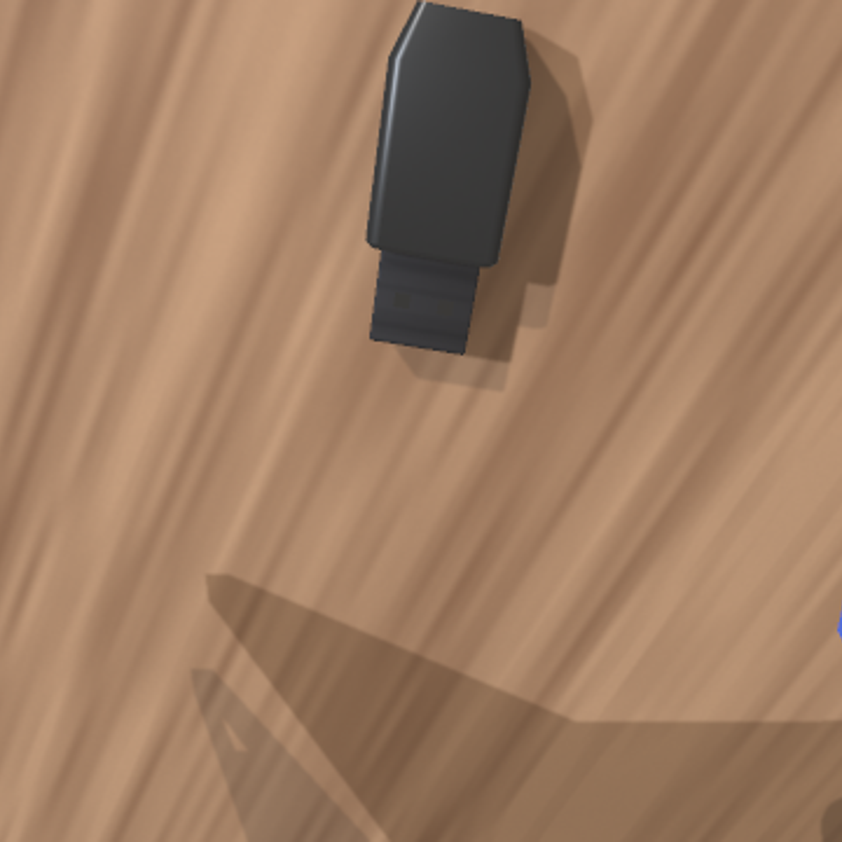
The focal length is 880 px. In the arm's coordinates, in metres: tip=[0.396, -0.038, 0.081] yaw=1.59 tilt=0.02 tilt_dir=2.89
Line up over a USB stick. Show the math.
USB stick: at (443, 169)
Where the gripper would land: (410, 494)
Offset right in the picture ≈ 0.006 m
Offset up in the picture ≈ 0.047 m
Picture right, in the arm's axes = (cos(yaw), sin(yaw)) = (cos(1.59), sin(1.59)) = (-0.019, 1.000)
Picture up, in the arm's axes = (-sin(yaw), cos(yaw)) = (-1.000, -0.019)
Move = offset right × picture right + offset up × picture up = 0.006 × (-0.019, 1.000) + 0.047 × (-1.000, -0.019) = (-0.047, 0.005) m
Target = tip + move = (0.396, -0.038) + (-0.047, 0.005) = (0.349, -0.033) m
Distance to move = √((-0.047)² + 0.005²) = 0.047 m
Already lined up (within 0.02 m)? 0.047 ≥ 0.02, so no
